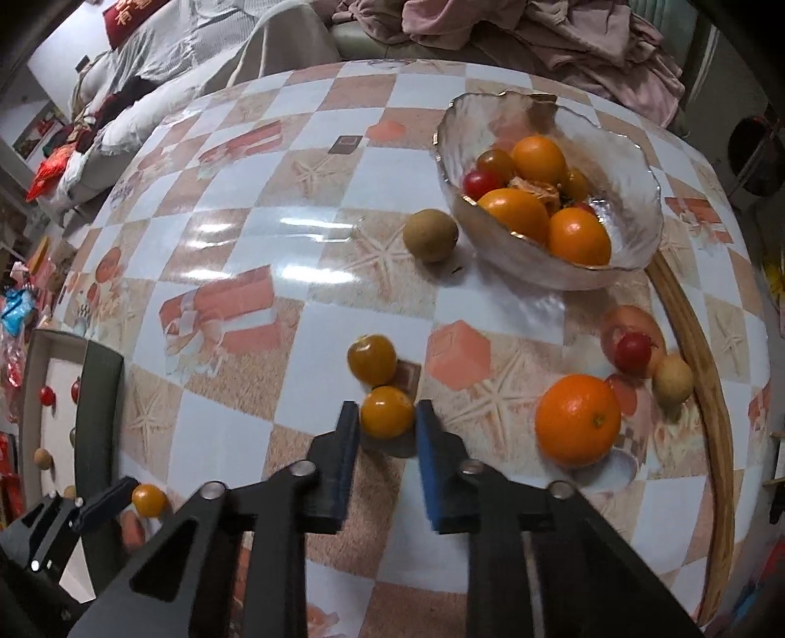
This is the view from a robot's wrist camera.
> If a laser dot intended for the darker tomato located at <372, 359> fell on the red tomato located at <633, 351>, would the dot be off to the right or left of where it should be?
right
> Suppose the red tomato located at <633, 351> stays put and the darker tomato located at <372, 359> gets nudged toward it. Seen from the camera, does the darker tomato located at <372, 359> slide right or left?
right
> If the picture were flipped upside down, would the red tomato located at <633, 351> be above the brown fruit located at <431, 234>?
yes
